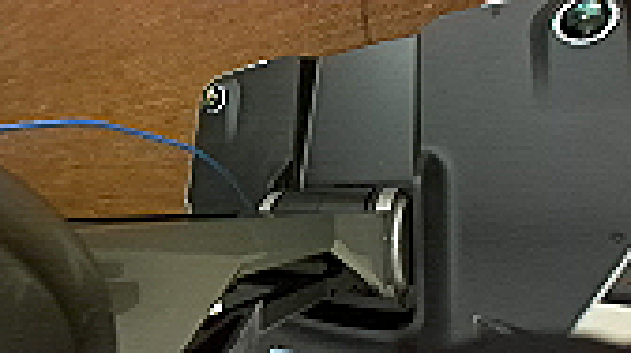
### between the spot at pixel <257, 20> and the spot at pixel <140, 298> which is further from camera
The spot at pixel <257, 20>.

### The spot at pixel <238, 242> and the spot at pixel <324, 20>: which is further from the camera?
The spot at pixel <324, 20>.

### At what distance from the camera does the spot at pixel <328, 167> appear, in centimetres?
51.2 cm.

### What is the depth value of the spot at pixel <460, 152>, in centimetres?
40.5 cm.

### How far does the spot at pixel <467, 69> lie from the point of view of this shot, in centimetres?
42.3 cm.

